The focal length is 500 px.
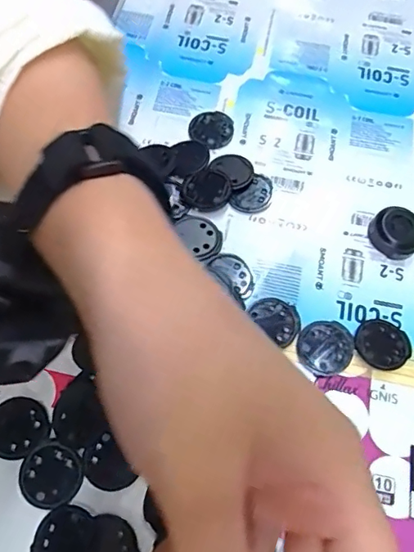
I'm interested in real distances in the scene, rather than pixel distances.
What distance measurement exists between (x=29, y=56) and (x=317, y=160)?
0.19 meters

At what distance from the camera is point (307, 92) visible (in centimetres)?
35.7

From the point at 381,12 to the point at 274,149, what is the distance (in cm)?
17.2

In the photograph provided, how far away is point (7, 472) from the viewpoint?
24.2cm

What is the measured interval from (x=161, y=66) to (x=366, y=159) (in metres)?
0.16

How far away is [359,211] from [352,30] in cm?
16.7

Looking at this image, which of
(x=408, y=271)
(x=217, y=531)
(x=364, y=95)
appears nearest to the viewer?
(x=217, y=531)

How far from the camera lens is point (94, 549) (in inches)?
8.74

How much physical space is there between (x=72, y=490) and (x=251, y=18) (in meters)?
0.35

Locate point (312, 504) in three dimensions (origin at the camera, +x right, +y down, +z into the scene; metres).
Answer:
(0.025, 0.055, 0.118)

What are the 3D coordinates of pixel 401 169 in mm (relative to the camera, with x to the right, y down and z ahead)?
(128, -70, 327)

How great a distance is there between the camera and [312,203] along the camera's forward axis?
1.030ft

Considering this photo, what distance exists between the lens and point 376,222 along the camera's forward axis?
296 millimetres

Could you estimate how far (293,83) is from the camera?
361 millimetres

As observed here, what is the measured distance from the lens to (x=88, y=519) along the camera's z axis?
8.93 inches

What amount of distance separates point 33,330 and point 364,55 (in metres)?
0.33

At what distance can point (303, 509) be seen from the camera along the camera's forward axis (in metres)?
0.12

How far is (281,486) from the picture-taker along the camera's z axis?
0.12 m

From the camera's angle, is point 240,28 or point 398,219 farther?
point 240,28

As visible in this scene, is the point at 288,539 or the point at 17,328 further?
the point at 17,328

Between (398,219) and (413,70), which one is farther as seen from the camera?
(413,70)

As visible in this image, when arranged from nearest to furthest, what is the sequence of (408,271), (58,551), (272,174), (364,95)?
(58,551) → (408,271) → (272,174) → (364,95)

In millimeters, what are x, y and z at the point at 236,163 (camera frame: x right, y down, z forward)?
(19, -73, 324)
